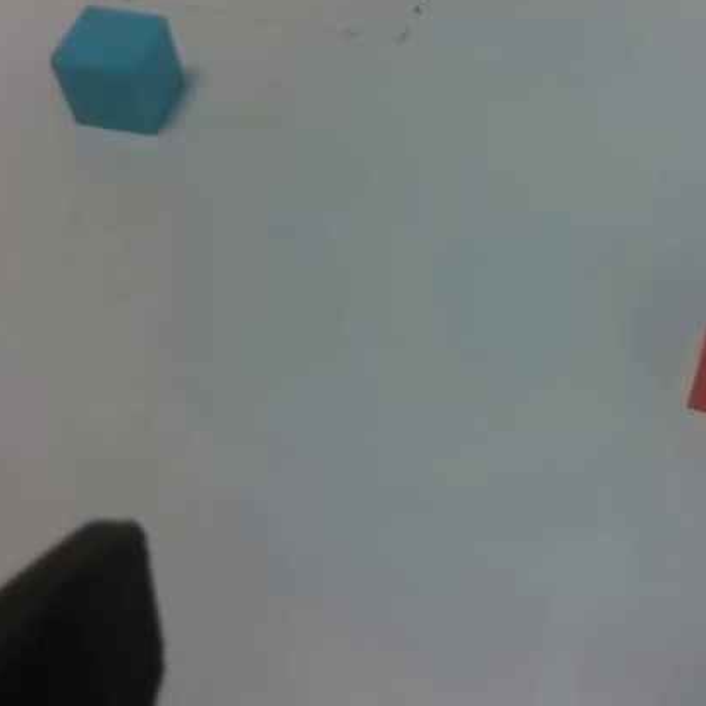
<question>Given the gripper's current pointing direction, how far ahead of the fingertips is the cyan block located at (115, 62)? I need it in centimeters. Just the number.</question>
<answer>39.5</answer>
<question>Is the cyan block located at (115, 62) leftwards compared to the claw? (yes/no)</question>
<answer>yes</answer>
